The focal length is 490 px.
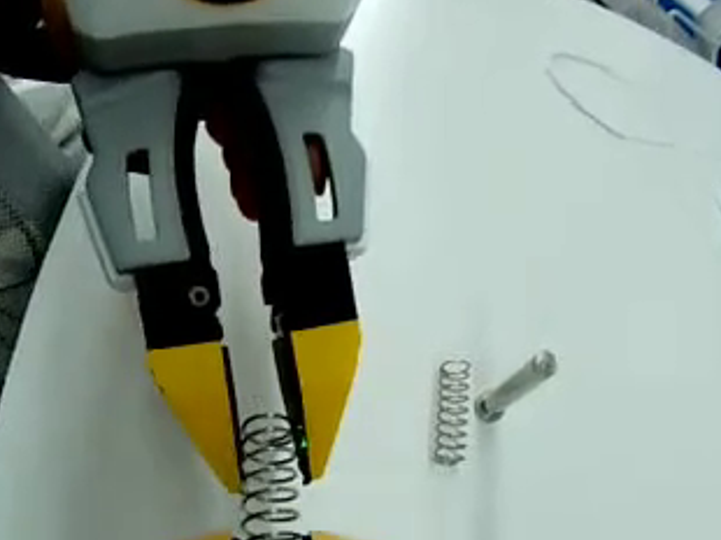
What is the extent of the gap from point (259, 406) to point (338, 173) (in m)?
0.129

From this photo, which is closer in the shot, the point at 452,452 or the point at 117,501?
the point at 117,501

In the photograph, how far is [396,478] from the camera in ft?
0.708

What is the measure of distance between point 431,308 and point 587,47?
1.656 feet

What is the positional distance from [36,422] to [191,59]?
183mm

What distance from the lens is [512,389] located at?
0.705ft

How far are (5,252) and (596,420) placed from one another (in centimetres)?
36.0

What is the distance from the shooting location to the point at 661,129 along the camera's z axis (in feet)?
1.595

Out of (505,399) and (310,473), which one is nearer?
(310,473)

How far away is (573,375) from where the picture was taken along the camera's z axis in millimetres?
270

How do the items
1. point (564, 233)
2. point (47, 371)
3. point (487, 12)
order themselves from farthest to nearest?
point (487, 12)
point (564, 233)
point (47, 371)

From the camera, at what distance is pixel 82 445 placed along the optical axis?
190 mm

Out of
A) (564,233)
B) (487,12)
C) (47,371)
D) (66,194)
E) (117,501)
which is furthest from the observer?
(487,12)

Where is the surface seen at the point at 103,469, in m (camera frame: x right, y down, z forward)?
(-0.114, 0.090, 0.186)

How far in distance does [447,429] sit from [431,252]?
0.355 feet

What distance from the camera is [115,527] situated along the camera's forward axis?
17.4 centimetres

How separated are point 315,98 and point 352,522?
174 mm

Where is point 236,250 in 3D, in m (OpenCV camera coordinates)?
(-0.069, -0.011, 0.268)

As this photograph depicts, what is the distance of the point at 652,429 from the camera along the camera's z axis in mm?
262

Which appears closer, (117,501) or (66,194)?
(117,501)

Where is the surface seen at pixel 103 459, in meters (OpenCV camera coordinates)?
(-0.115, 0.087, 0.189)

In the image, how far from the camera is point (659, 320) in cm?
31.3

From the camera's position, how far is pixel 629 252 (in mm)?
343
